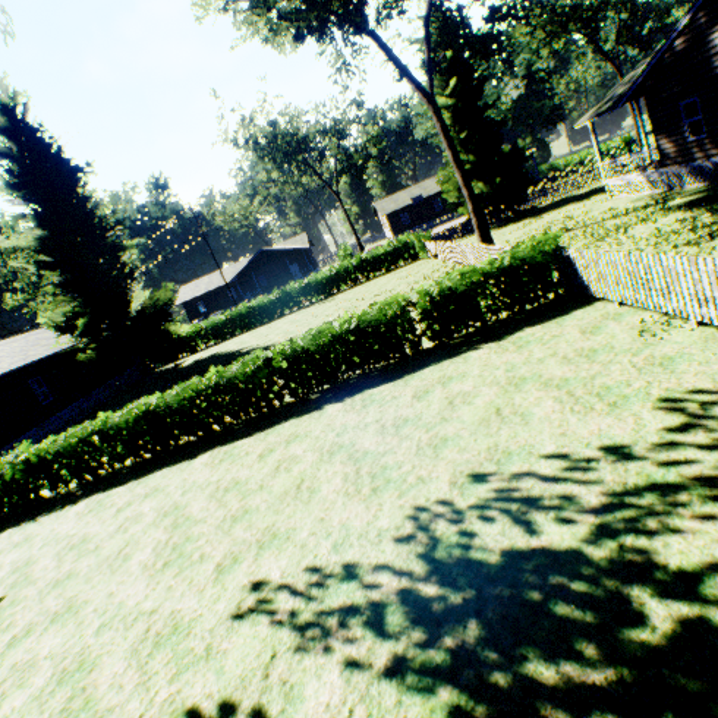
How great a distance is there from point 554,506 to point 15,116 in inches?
1398

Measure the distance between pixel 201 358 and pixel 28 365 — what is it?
430 inches

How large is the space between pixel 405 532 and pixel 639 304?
760cm

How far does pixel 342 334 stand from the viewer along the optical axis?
1346cm

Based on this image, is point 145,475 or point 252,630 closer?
point 252,630

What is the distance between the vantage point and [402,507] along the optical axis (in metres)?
7.18

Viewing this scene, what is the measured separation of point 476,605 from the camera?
506cm

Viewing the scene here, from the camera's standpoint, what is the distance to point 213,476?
11.2m

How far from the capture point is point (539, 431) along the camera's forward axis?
776cm

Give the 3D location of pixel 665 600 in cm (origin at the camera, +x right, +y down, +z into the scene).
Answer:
(271, 215, 442)

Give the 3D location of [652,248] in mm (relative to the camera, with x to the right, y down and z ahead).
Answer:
(8773, -3347, 14796)

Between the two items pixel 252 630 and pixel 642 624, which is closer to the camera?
pixel 642 624

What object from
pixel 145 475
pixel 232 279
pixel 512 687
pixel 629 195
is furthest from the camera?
pixel 232 279

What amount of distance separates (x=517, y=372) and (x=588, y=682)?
22.3 ft

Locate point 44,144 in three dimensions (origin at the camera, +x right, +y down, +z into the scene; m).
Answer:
(-19.32, -13.18, 27.24)

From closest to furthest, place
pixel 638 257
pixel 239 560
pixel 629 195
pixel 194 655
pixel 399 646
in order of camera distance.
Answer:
pixel 399 646 < pixel 194 655 < pixel 239 560 < pixel 638 257 < pixel 629 195

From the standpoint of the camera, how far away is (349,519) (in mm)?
7405

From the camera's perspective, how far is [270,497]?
909 centimetres

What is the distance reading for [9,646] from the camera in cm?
755

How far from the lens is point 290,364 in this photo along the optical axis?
45.0 ft

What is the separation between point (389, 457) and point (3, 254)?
5603cm

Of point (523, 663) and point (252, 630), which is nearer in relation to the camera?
point (523, 663)

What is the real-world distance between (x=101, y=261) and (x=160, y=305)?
529cm
